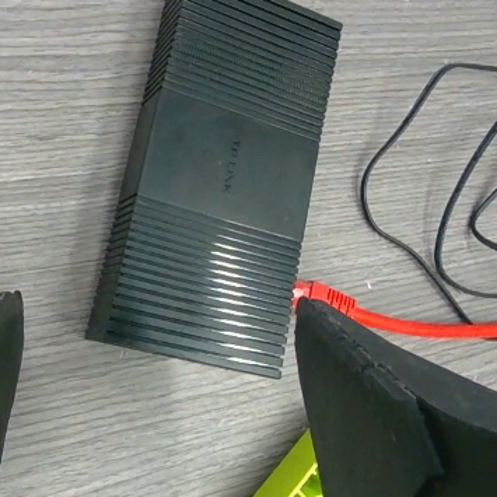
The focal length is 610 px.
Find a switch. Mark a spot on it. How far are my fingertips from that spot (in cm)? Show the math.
Where the fingertips would meet: at (157, 309), depth ≈ 14.9 cm
Switch: at (219, 175), depth ≈ 21.0 cm
Forward = object depth - fingertip depth = 21.0 - 14.9 = 6.1 cm
Right of the fingertips ≈ 2.0 cm
Down from the fingertips ≈ -3.9 cm
Total distance = √(forward² + right² + down²) = √(6.1² + 2.0² + (-3.9)²) = 7.5 cm
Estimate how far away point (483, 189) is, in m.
0.284
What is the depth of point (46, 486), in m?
0.208
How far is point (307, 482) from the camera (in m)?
0.223
